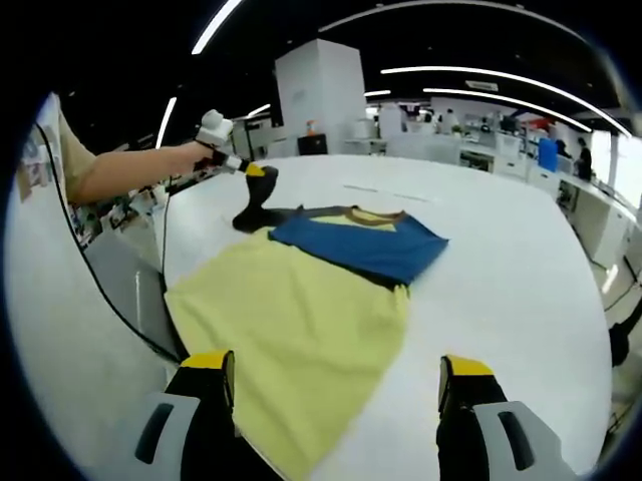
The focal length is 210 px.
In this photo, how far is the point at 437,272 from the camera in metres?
0.27

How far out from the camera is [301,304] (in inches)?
9.85

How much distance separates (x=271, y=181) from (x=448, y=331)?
17.45 inches

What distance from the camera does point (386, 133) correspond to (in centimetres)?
222.9

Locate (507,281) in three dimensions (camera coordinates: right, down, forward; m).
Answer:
(0.248, 0.036, 0.221)

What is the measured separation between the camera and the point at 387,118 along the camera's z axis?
6.952 feet

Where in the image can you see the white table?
[523,270]

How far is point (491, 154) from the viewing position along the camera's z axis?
150.8 cm

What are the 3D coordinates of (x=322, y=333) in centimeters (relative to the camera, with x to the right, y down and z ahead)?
(-0.8, 8.1, 21.1)

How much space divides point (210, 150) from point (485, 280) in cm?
53.8

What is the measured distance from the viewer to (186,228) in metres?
0.58

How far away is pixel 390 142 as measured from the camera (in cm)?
109.1

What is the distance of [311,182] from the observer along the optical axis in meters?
0.74

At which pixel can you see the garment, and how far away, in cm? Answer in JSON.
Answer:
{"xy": [301, 310], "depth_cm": 24.2}

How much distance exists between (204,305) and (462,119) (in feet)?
22.35

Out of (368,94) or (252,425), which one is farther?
(368,94)

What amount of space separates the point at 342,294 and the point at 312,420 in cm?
15.2

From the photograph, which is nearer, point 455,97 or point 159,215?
point 159,215

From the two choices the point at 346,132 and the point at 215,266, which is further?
the point at 346,132
